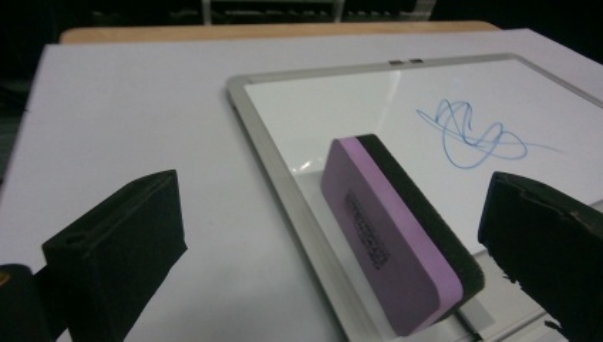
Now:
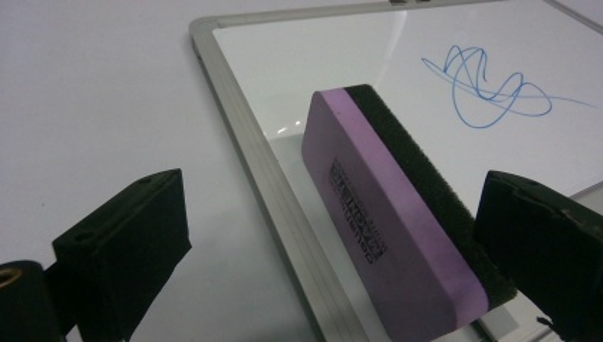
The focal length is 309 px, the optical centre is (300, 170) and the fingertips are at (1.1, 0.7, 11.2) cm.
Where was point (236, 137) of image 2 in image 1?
[268, 172]
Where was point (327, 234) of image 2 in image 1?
[343, 250]
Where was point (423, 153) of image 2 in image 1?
[415, 185]
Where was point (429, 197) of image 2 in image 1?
[420, 215]
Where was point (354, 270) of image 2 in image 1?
[364, 277]
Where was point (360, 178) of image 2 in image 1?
[369, 203]
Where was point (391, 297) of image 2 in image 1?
[393, 292]
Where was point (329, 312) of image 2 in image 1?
[345, 307]
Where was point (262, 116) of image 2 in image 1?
[287, 156]
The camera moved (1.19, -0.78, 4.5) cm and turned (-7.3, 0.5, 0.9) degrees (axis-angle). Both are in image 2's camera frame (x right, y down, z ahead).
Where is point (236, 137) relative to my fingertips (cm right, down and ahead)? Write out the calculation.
Same point in image 1: (268, 172)
Lens distortion: small
With the camera's turn undone = (268, 172) rotated by (7.3, -0.5, -0.9) degrees = (265, 133)
Shift in x = 265 - 236 = 29 px
Pixels from centre = 265 - 300 = -35 px
Depth = (focal length * move right - pixels from centre * move ahead) / shift = (309 * 1.19 - (-35) * 4.5) / 29 = (367.71 - (-157.5)) / 29 = 525.21 / 29 = 18.1 cm
Right of the camera = (x - centre x) * depth / focal length = (236 - 300) * 18.1 / 309 = -3.7 cm
Down from the camera = (y - centre y) * depth / focal length = (137 - 170) * 18.1 / 309 = -1.9 cm
Offset = (right, down, depth) - fingertips = (-3.7, -1.9, 18.1) - (1.1, 0.7, 11.2) = (-4.8, -2.6, 6.9) cm
Between the fingers? no
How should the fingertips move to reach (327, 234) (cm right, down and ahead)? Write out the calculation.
Same point in image 1: (343, 250)
Lens distortion: small
With the camera's turn undone = (343, 250) rotated by (7.3, -0.5, -0.9) degrees = (340, 208)
Shift in y = 208 - 234 = -26 px
Pixels from centre = 208 - 170 = 38 px
Depth = (focal length * move down - pixels from centre * move ahead) / shift = (309 * (-0.78) - 38 * 4.5) / (-26) = (-241.02 - 171) / (-26) = -412.02 / (-26) = 15.8 cm
Right of the camera = (x - centre x) * depth / focal length = (327 - 300) * 15.8 / 309 = 1.4 cm
Down from the camera = (y - centre y) * depth / focal length = (234 - 170) * 15.8 / 309 = 3.3 cm
Offset = (right, down, depth) - fingertips = (1.4, 3.3, 15.8) - (1.1, 0.7, 11.2) = (0.3, 2.6, 4.6) cm
Between the fingers? no
